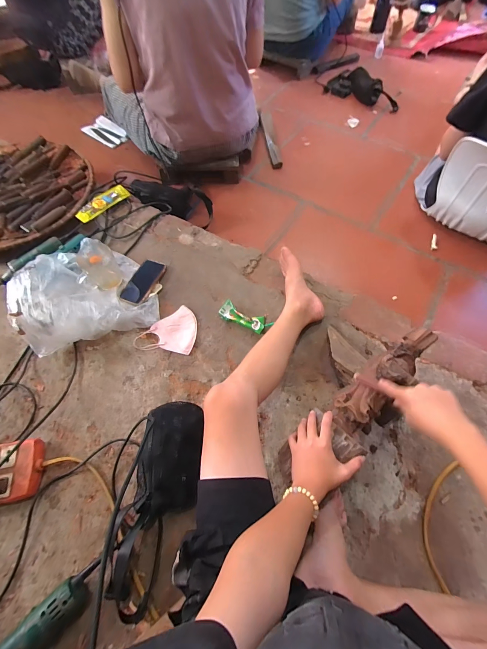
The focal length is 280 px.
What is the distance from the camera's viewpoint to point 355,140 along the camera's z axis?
1162 millimetres

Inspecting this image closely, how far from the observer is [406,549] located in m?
0.49

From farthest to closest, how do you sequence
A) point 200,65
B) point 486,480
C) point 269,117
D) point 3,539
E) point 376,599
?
point 269,117
point 200,65
point 3,539
point 376,599
point 486,480

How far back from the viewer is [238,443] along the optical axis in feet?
1.44

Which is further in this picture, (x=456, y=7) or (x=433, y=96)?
(x=456, y=7)

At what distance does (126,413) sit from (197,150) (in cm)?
83.6

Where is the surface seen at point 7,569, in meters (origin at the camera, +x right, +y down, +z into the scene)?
(-0.397, 0.413, 0.469)

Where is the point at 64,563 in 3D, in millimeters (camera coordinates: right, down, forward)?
(-308, 410, 478)

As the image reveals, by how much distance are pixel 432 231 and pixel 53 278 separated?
111.0 cm

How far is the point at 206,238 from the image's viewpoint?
0.82m

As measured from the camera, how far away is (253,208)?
99.6 cm

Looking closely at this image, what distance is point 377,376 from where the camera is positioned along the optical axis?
49.1 centimetres

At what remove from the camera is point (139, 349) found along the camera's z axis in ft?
2.24

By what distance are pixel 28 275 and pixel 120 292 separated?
192 mm

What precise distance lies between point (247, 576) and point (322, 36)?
1.86m

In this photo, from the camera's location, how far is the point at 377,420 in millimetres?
595

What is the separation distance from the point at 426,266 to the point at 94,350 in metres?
0.95

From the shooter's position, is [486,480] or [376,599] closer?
[486,480]

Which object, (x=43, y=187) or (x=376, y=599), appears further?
(x=43, y=187)

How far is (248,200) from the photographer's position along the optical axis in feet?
3.33

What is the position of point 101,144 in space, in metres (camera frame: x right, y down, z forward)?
(-0.584, -0.736, 1.142)

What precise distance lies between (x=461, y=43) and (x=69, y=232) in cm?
217.3

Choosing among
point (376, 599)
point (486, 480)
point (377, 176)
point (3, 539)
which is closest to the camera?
point (486, 480)
